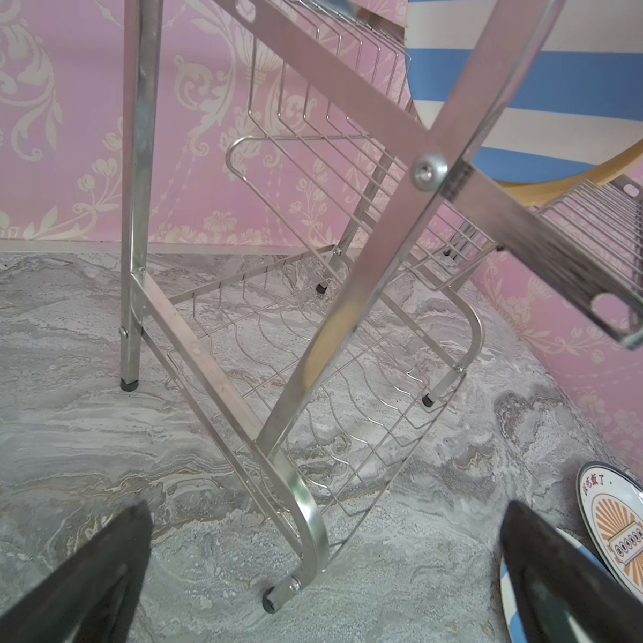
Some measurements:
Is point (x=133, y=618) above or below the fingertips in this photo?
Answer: below
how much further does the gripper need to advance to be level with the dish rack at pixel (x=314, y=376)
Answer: ~7.5 cm
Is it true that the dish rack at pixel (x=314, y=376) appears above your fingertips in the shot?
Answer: yes
